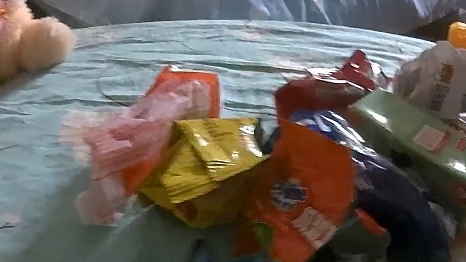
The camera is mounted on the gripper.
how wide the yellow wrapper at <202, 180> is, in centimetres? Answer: About 3.8 cm
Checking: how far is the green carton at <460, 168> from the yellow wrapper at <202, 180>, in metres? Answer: About 0.120 m
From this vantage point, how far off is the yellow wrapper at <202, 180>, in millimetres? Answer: About 120 mm
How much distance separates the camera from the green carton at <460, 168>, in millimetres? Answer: About 137 mm
